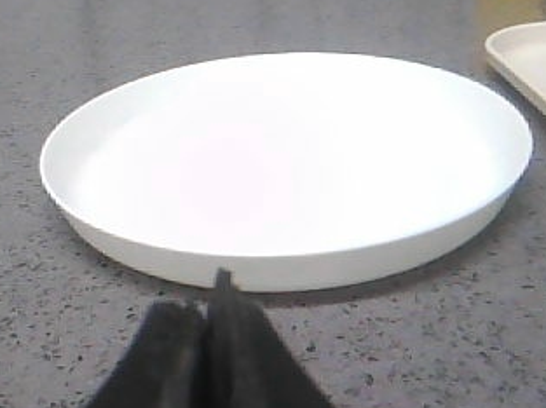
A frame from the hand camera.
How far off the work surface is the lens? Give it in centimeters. The camera is 15.3 cm above the work surface.
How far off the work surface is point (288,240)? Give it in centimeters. Measured up from the work surface, point (288,240) is at 0.0 cm.
